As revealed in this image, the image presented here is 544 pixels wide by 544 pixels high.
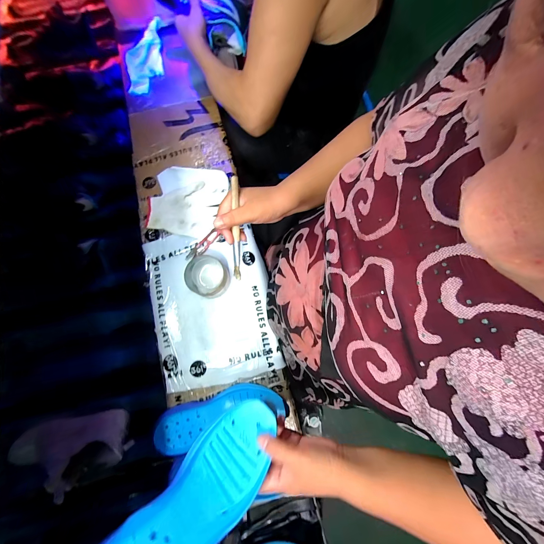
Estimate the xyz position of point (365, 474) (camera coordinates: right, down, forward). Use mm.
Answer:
(113, 246, 290)

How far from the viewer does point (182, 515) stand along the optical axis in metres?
0.255

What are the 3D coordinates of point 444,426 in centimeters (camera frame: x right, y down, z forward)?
(12.3, 11.0, 17.1)

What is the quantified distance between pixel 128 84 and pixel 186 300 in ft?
2.110

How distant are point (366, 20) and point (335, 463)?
75.2cm

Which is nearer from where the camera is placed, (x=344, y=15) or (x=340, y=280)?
(x=340, y=280)

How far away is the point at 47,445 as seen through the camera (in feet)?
1.531

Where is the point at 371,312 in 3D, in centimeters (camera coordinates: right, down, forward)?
(9.0, 3.6, 21.7)

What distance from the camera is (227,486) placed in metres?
0.283

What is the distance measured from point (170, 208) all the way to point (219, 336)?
31.7 centimetres

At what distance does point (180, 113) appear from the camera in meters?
0.655

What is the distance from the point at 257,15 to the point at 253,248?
0.402 meters

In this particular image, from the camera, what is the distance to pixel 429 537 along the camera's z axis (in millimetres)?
267

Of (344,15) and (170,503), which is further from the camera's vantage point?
(344,15)

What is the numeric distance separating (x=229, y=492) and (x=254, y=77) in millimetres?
642

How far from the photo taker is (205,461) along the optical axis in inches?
11.38

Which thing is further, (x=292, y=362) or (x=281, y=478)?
(x=292, y=362)

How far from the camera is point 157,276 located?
1.757ft

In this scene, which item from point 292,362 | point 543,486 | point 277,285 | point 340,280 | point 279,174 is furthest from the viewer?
point 279,174

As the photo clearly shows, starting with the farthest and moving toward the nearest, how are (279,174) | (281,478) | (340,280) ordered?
(279,174) > (281,478) > (340,280)

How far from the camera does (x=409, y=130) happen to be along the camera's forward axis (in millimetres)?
212

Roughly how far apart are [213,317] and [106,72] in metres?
0.848

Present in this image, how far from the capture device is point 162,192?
59.5 centimetres
